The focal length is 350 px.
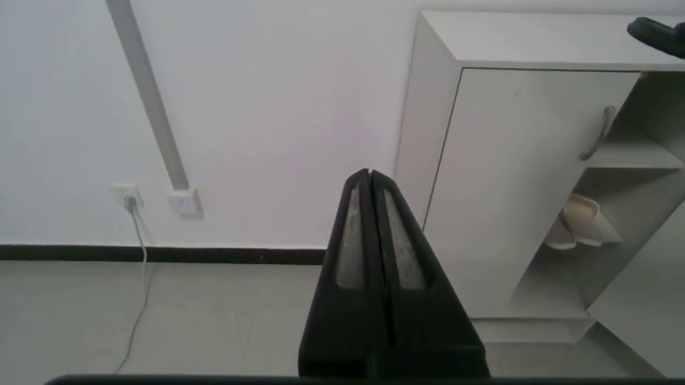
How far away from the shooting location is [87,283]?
1.082 metres

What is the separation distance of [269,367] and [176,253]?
47.0 centimetres

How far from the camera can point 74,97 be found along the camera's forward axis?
78.0 cm

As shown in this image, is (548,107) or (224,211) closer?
(548,107)

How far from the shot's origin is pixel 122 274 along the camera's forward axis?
1106 mm

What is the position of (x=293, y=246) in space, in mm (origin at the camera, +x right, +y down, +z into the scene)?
(-145, 153, 1107)

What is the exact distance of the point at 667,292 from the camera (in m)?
0.719

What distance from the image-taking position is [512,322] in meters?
0.992

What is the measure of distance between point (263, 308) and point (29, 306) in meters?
0.688

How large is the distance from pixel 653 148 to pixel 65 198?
1.425m

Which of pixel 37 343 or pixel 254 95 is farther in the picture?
pixel 37 343

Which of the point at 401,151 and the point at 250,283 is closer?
the point at 401,151

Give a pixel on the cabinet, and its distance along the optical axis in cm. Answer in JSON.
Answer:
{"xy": [514, 183], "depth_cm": 58.8}

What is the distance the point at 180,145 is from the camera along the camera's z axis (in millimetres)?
860

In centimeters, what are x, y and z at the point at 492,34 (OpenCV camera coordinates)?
(23.6, -25.2, 53.8)

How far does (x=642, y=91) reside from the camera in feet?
2.462

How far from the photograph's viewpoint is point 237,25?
683mm

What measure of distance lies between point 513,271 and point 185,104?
2.669 feet
